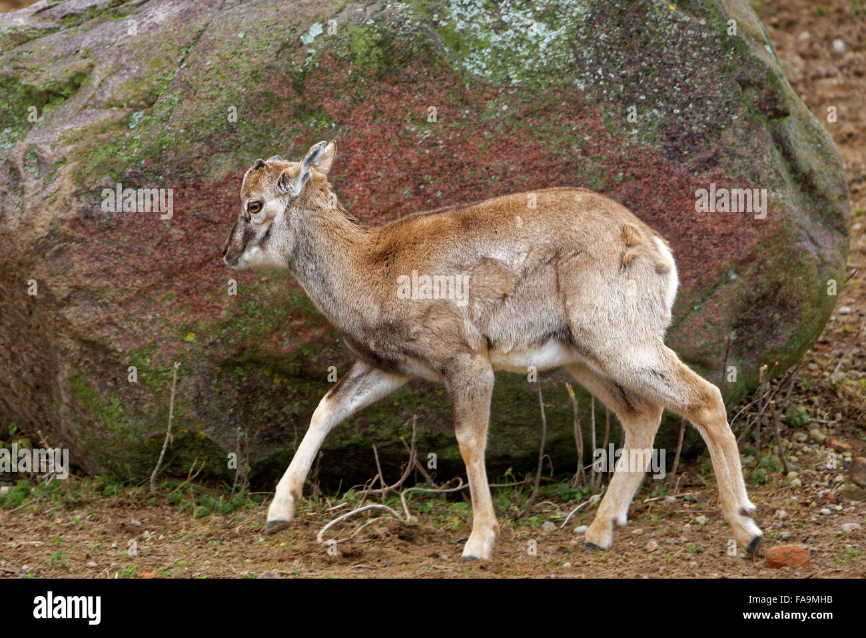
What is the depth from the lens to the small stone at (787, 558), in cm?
561.3
